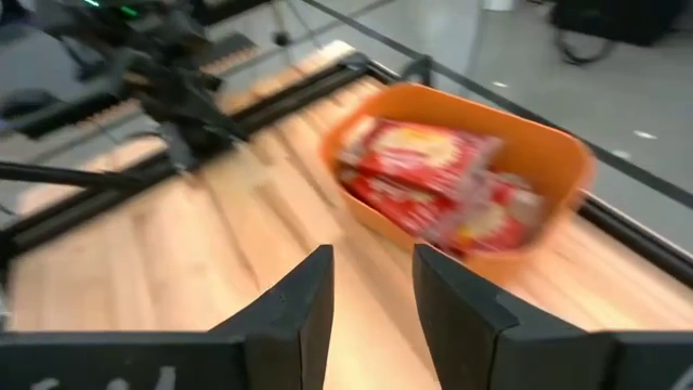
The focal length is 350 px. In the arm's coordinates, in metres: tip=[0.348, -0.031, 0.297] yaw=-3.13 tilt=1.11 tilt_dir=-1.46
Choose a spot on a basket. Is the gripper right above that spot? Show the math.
Basket: pixel (541, 152)
Spot straight below the gripper: below the image
Error right in the image ≈ 0.175 m
Error up in the image ≈ 0.244 m
Image right, in the arm's axes = (cos(yaw), sin(yaw)) = (cos(-3.13), sin(-3.13)) = (-1.000, -0.012)
Image up, in the arm's axes = (-sin(yaw), cos(yaw)) = (0.012, -1.000)
Move = error right · image right + error up · image up = 0.175 · (-1.000, -0.012) + 0.244 · (0.012, -1.000) = (-0.172, -0.246) m
New position = tip + move = (0.348, -0.031) + (-0.172, -0.246) = (0.176, -0.277) m
Distance to move = √((-0.172)² + (-0.246)²) = 0.300 m
Lined up (within 0.02 m)? 0.300 ≥ 0.02, so no
